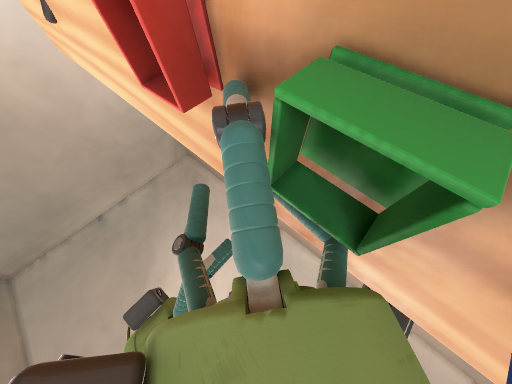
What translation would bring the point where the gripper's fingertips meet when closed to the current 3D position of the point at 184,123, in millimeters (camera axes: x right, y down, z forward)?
(-74, -58, 75)

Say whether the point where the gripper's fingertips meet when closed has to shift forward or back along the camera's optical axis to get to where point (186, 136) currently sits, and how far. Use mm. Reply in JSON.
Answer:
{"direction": "forward", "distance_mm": 102}

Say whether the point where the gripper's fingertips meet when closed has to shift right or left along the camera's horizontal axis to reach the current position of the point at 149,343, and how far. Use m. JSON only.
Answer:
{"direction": "left", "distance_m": 0.021}

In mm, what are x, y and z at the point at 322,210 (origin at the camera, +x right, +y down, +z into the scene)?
(30, 8, 81)

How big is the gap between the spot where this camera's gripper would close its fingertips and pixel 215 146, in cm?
7.1

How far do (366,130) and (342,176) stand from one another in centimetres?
5.4

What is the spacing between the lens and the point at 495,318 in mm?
86

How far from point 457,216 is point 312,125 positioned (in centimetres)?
5.9

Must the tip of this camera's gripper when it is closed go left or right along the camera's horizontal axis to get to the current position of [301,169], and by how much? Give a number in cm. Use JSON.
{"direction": "right", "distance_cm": 3.0}

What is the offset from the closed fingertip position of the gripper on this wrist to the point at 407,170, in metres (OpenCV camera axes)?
(0.062, 0.012, -0.065)

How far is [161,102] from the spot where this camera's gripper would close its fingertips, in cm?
15.8

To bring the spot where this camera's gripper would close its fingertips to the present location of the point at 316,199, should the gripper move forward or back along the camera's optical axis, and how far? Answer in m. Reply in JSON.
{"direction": "back", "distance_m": 0.048}

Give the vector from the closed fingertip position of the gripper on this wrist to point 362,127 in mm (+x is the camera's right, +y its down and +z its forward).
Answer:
(30, 6, -92)

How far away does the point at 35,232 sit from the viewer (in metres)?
2.407

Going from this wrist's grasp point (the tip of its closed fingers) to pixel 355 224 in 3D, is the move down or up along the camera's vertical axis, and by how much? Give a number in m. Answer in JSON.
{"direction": "down", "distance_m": 0.033}

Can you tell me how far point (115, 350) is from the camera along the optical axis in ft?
6.489

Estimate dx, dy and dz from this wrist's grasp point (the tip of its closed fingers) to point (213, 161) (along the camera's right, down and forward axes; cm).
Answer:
(-4.6, -1.8, 9.3)

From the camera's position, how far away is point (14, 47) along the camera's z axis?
156.2 cm

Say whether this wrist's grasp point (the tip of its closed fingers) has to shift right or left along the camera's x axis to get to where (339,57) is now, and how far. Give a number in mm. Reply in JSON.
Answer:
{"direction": "right", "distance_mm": 33}

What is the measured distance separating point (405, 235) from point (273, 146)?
0.047m
